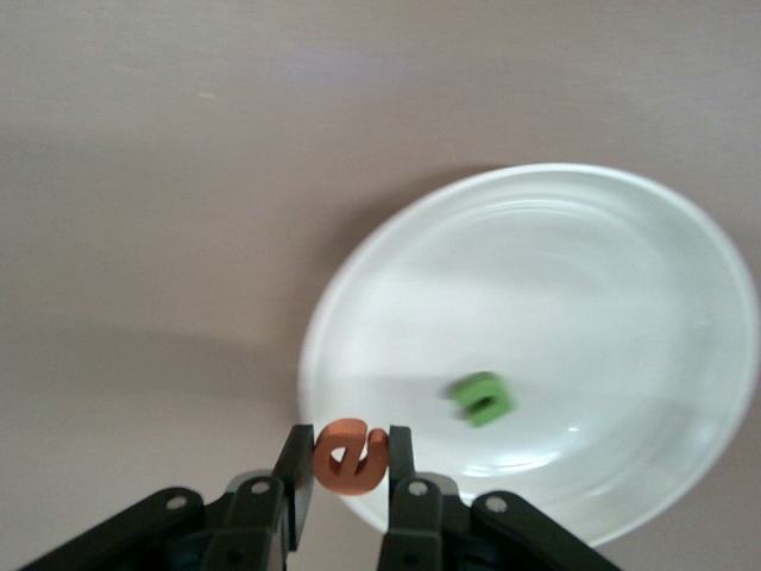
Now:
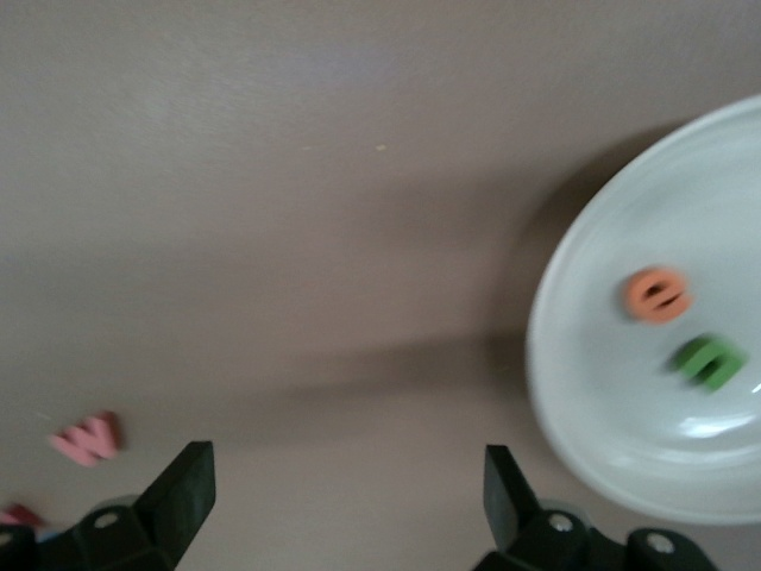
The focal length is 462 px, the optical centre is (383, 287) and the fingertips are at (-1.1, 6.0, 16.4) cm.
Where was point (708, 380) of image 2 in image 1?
[477, 414]
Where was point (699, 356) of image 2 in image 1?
[474, 390]
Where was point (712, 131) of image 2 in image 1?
[508, 184]
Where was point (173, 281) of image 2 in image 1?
out of view
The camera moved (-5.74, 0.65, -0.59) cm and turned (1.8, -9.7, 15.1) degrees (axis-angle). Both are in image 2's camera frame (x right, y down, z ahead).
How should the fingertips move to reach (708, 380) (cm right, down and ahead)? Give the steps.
Match in image 1: (477, 414)
Lens distortion: small
With the camera's turn undone = (477, 414) rotated by (-1.8, 9.7, -15.1) degrees = (597, 396)
Shift in x = 597 - 708 = -111 px
Pixels from centre = 597 - 383 = 214 px
Depth = (focal length * move right - pixels from centre * move ahead) / shift = (462 * (-5.74) - 214 * (-0.59)) / (-111) = (-2651.88 - (-126.26)) / (-111) = -2525.62 / (-111) = 22.8 cm
Right of the camera ≈ 16.3 cm
Down from the camera ≈ 4.6 cm
From the fingertips = (right, down, depth) - fingertips = (16.3, 4.6, 22.8) - (-1.1, 6.0, 16.4) = (17.4, -1.4, 6.4) cm
Would closing now pinch that exact spot? no
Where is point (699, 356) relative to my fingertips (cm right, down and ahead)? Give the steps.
Match in image 1: (474, 390)
Lens distortion: small
With the camera's turn undone = (474, 390) rotated by (-1.8, 9.7, -15.1) degrees = (587, 372)
Shift in x = 587 - 699 = -112 px
Pixels from centre = 587 - 383 = 204 px
Depth = (focal length * move right - pixels from centre * move ahead) / shift = (462 * (-5.74) - 204 * (-0.59)) / (-112) = (-2651.88 - (-120.36)) / (-112) = -2531.52 / (-112) = 22.6 cm
Right of the camera ≈ 15.7 cm
Down from the camera ≈ 3.4 cm
From the fingertips = (right, down, depth) - fingertips = (15.7, 3.4, 22.6) - (-1.1, 6.0, 16.4) = (16.8, -2.6, 6.2) cm
Would closing now pinch that exact spot? no
